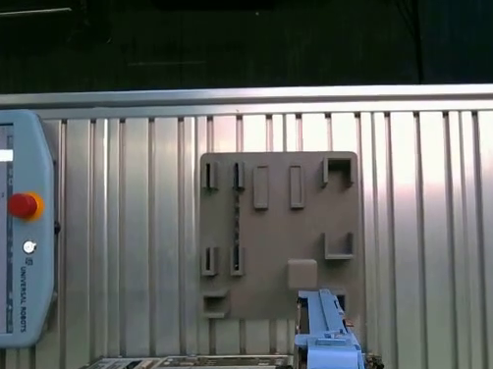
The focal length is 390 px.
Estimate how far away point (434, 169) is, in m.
0.519
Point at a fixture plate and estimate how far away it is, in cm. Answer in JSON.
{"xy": [284, 228], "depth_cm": 50.4}
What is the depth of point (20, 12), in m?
1.172
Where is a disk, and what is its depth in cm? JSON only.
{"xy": [327, 345], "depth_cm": 15.0}
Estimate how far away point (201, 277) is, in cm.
50.1
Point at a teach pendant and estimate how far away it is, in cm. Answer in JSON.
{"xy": [19, 237], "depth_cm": 47.0}
